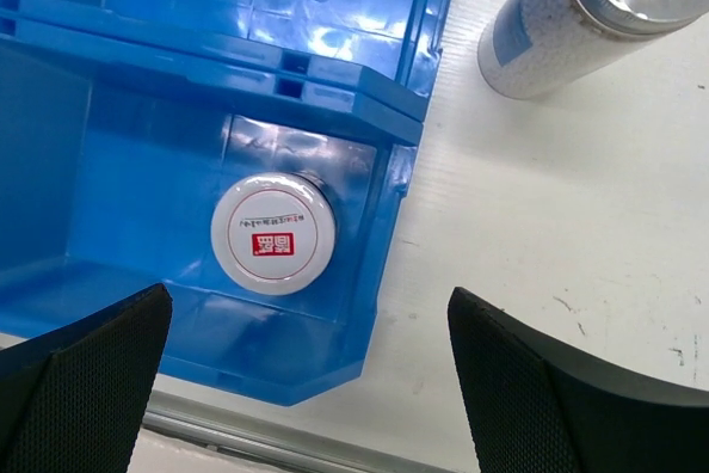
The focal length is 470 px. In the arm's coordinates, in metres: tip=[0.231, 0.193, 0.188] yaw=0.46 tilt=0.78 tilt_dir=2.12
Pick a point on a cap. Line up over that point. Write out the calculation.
Cap: pixel (272, 229)
Where the gripper would land: (330, 261)
Error right in the picture ≈ -0.028 m
Error up in the picture ≈ 0.016 m
Picture right, in the arm's axes = (cos(yaw), sin(yaw)) = (cos(0.46), sin(0.46)) = (0.896, 0.444)
Picture up, in the arm's axes = (-sin(yaw), cos(yaw)) = (-0.444, 0.896)
Move = error right × picture right + error up × picture up = -0.028 × (0.896, 0.444) + 0.016 × (-0.444, 0.896) = (-0.032, 0.002) m
Target = tip + move = (0.231, 0.193) + (-0.032, 0.002) = (0.199, 0.195) m
Length of the move = √((-0.032)² + 0.002²) = 0.032 m
Lined up already (within 0.02 m)? 0.032 ≥ 0.02, so no
